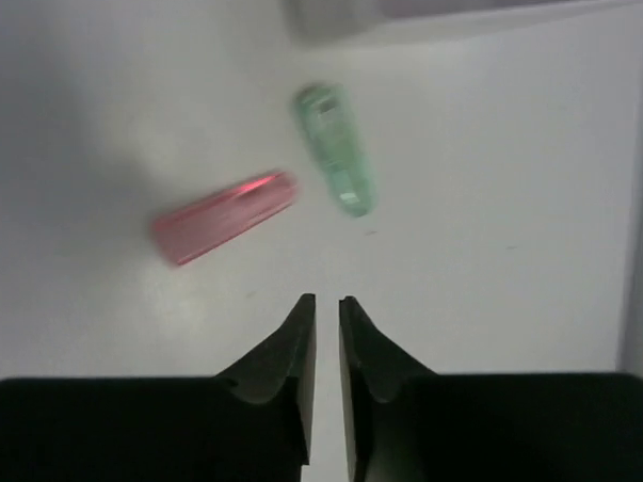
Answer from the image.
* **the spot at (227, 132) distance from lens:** 0.22 metres
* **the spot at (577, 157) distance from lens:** 0.37 metres
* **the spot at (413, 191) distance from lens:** 0.29 metres
